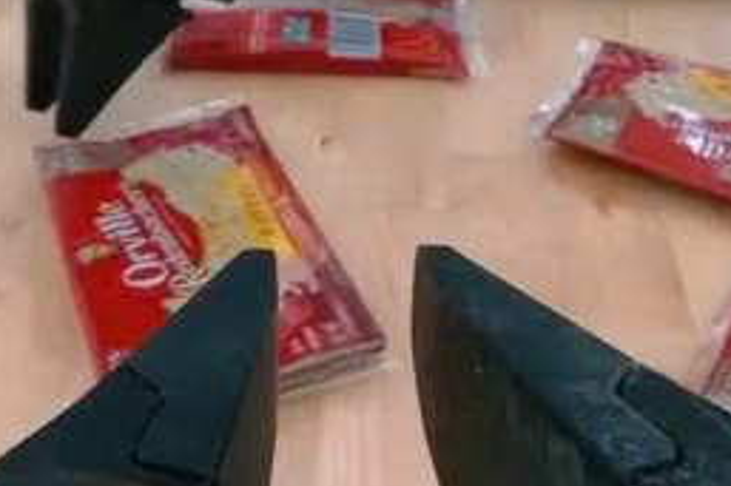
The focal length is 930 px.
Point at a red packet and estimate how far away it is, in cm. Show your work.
Location: (172, 194)
Endpoints: (75, 291), (317, 228)
Span in the image = √((317 − 75)² + (291 − 228)²) = 250 px
True span ≈ 10.1 cm
Distance from the camera = focal length × true span / span in the image = 930 × 10.1 / 250 = 37.6 cm
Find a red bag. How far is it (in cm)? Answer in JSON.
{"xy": [317, 21], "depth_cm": 50.9}
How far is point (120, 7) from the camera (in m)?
0.381
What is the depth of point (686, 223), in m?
0.399
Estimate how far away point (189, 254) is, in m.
0.372
